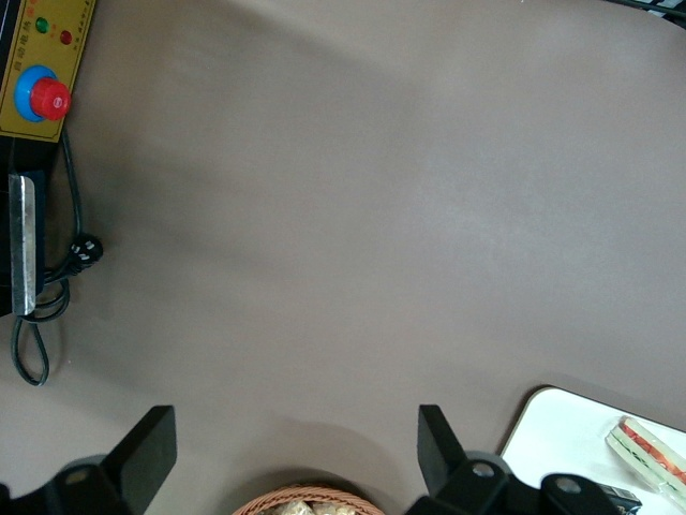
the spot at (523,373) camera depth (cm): 53.8
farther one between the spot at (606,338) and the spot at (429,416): spot at (606,338)
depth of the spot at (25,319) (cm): 54.1
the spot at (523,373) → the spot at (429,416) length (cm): 47.1
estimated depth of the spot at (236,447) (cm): 56.7
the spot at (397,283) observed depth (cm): 52.2
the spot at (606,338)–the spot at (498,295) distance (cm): 15.1
